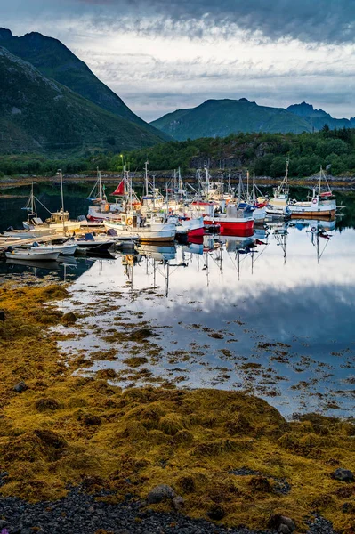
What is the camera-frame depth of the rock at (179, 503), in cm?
1176.6
